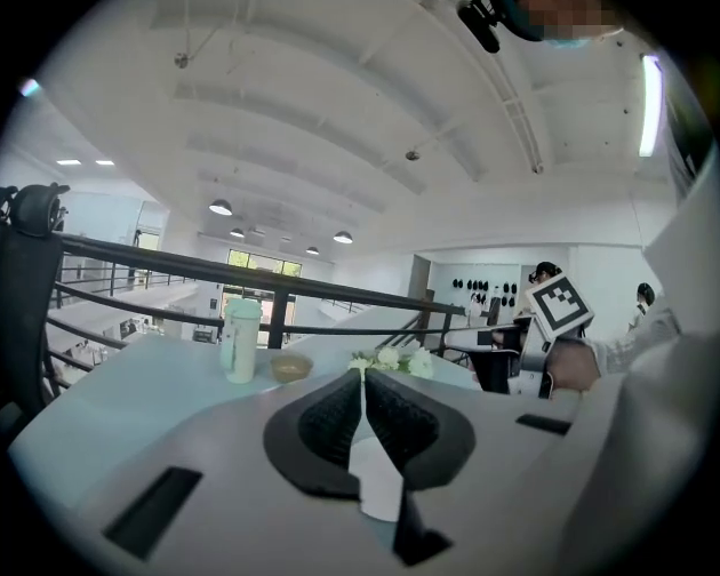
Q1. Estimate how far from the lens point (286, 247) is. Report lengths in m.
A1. 6.122 metres

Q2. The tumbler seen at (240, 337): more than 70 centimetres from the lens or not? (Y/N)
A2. N

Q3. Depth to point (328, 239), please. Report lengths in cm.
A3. 634.2 centimetres

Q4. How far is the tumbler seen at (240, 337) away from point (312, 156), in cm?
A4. 409.3 centimetres

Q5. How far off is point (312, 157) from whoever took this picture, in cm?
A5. 311.4 centimetres

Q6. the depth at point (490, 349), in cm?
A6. 17.6 centimetres

